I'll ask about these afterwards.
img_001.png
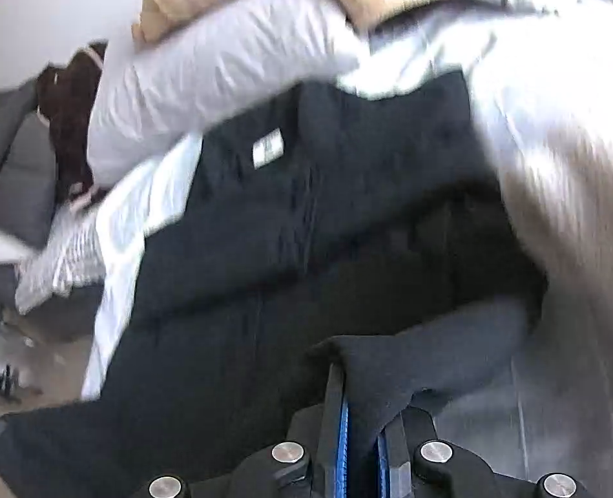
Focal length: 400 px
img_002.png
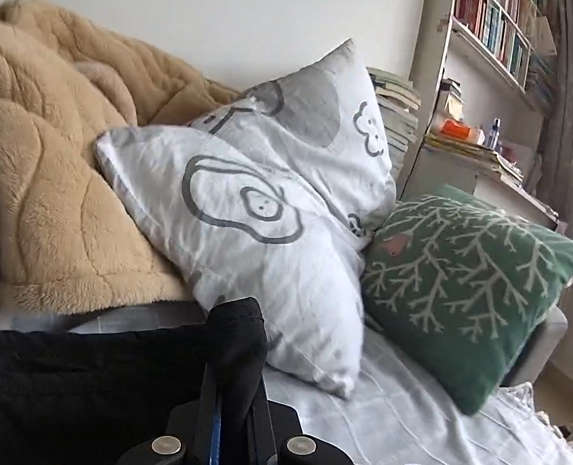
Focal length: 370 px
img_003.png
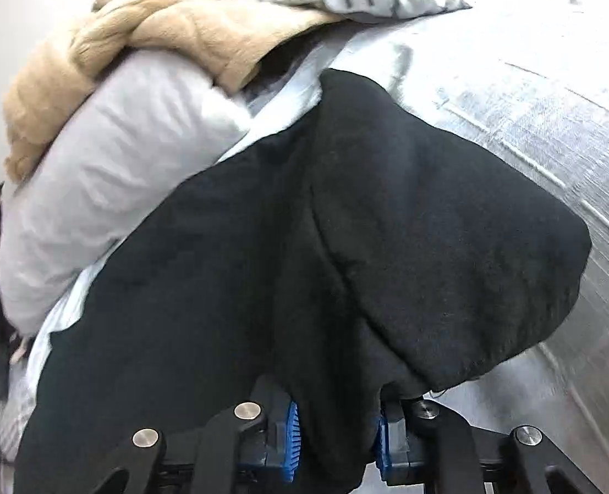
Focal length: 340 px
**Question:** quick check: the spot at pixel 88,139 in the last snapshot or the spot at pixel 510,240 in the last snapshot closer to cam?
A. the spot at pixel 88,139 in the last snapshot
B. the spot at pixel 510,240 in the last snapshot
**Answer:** B. the spot at pixel 510,240 in the last snapshot

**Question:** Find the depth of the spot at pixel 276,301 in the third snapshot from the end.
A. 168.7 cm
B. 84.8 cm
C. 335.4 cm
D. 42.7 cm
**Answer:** D. 42.7 cm

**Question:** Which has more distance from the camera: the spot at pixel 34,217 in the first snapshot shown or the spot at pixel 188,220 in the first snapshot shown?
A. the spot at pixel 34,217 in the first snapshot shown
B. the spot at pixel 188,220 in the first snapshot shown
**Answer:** A. the spot at pixel 34,217 in the first snapshot shown

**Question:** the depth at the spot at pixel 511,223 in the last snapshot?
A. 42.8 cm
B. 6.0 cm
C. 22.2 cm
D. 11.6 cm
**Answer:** D. 11.6 cm

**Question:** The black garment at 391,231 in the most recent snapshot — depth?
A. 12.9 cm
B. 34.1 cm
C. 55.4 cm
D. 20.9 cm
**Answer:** A. 12.9 cm

